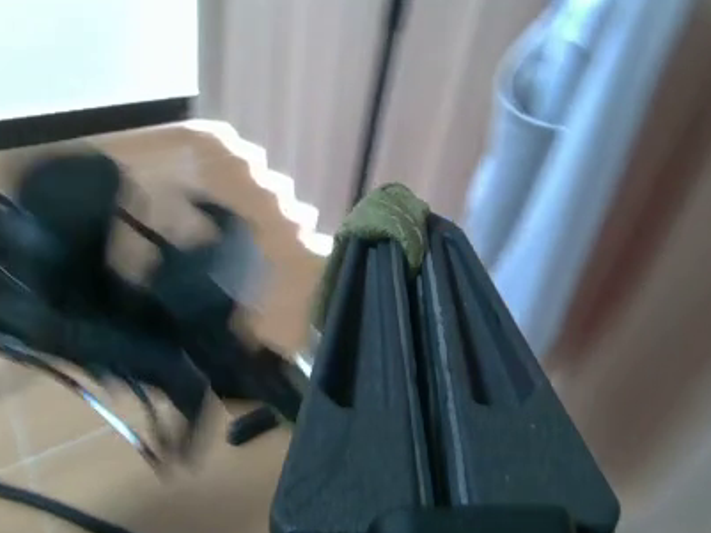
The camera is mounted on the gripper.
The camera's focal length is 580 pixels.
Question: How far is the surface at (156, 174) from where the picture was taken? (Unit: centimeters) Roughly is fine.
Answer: Approximately 166 centimeters.

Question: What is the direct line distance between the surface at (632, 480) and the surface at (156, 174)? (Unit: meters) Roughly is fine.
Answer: Approximately 1.39 meters.

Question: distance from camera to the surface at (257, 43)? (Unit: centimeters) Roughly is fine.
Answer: Approximately 121 centimeters.

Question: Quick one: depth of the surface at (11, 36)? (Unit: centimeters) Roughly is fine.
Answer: Approximately 156 centimeters.

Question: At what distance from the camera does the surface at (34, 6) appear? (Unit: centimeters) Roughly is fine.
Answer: Approximately 154 centimeters.

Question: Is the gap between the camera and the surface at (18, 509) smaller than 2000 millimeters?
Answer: Yes.

